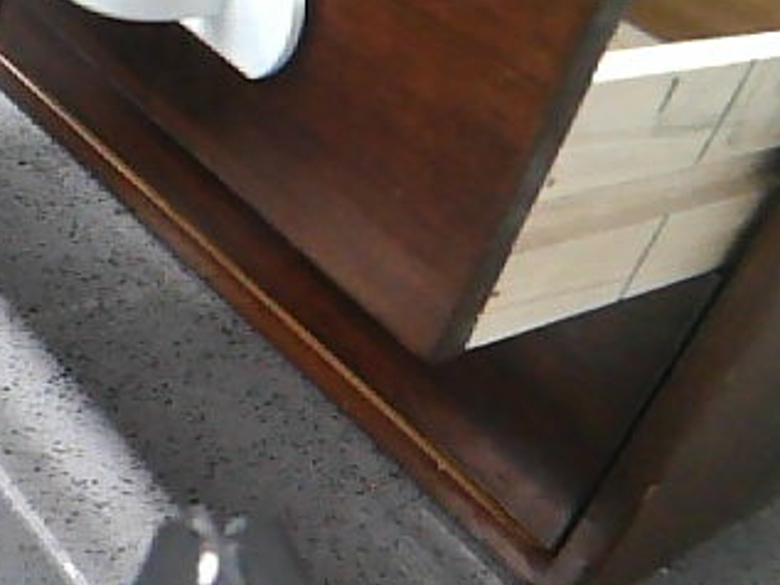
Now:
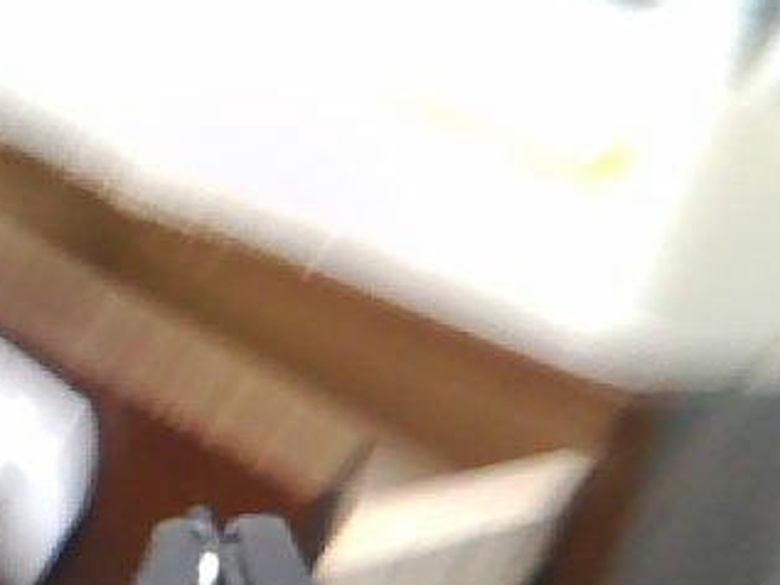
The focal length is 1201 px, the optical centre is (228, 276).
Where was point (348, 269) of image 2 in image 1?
out of view
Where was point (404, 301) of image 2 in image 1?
out of view
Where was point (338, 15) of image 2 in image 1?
out of view
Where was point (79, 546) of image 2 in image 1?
[314, 41]
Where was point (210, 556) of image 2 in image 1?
on the gripper
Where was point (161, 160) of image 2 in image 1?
out of view
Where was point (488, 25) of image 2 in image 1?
out of view
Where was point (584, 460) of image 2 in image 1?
out of view
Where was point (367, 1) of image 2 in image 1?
out of view
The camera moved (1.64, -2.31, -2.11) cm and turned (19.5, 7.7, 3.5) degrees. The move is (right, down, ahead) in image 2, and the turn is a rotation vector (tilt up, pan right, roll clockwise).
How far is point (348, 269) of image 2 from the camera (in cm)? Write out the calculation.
In image 1: out of view, so can't triangulate
Estimated depth ≈ 35.7 cm
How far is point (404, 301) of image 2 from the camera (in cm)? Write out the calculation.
In image 1: out of view, so can't triangulate
Estimated depth ≈ 34.3 cm
